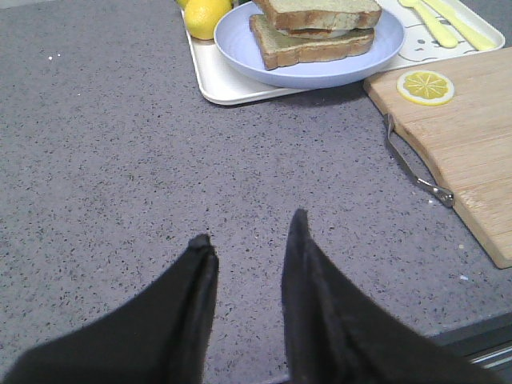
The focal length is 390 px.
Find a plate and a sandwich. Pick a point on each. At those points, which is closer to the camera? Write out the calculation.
Plate: pixel (235, 42), depth ≈ 50.2 cm
Sandwich: pixel (296, 31), depth ≈ 45.5 cm
Depths: 45.5 < 50.2
Closer to the camera: sandwich
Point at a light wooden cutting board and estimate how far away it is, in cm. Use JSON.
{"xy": [461, 138], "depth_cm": 37.0}
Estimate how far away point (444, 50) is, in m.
0.490
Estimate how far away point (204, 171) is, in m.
0.376
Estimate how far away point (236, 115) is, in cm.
43.0
